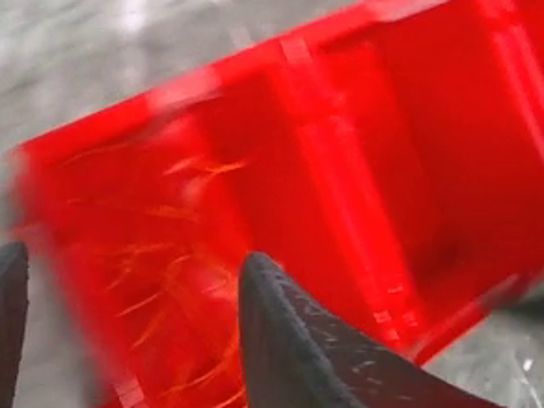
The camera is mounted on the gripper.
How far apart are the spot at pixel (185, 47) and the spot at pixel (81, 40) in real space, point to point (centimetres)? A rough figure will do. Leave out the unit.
5
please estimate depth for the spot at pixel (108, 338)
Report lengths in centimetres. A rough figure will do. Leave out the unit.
25
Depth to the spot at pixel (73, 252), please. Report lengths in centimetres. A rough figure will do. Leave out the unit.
24
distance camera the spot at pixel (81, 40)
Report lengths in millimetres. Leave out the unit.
331
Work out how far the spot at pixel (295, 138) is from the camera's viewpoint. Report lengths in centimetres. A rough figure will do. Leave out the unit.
30
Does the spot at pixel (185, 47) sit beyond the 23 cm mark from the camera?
Yes
